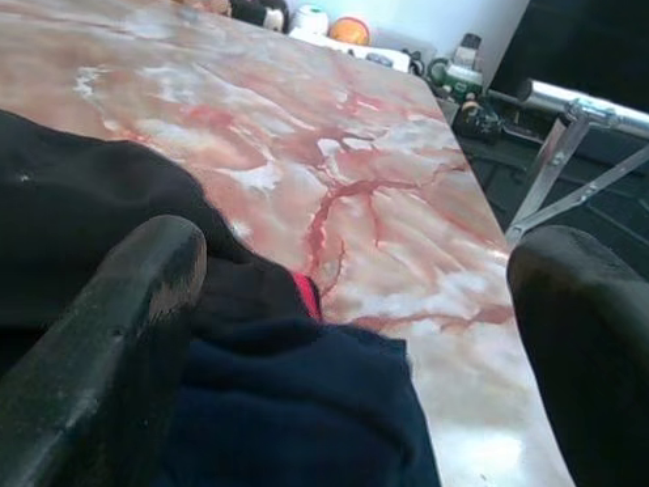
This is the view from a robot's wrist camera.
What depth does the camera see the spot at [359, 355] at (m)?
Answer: 0.17 m.
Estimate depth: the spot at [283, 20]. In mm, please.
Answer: 1185 mm.
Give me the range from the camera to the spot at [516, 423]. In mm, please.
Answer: 239 mm.
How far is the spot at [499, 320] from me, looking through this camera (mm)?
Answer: 303 mm.
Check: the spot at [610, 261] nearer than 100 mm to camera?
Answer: Yes.
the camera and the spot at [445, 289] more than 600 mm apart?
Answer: No.
